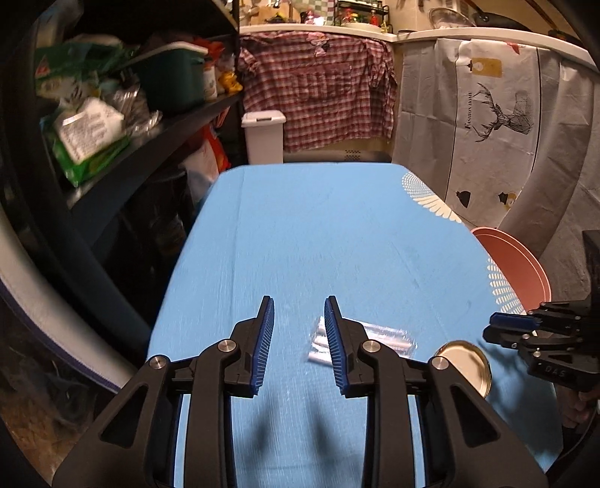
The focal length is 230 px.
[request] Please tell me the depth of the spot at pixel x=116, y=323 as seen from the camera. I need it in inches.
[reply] Approximately 6.1 inches
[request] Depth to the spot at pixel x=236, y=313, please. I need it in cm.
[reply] Approximately 22.7 centimetres
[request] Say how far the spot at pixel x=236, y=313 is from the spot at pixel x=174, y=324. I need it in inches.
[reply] Approximately 2.8 inches
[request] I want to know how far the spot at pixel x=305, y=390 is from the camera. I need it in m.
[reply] Approximately 0.168 metres
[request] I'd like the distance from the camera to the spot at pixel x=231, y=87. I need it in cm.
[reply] Approximately 89.1 centimetres
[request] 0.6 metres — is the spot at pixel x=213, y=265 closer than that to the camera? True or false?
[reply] True
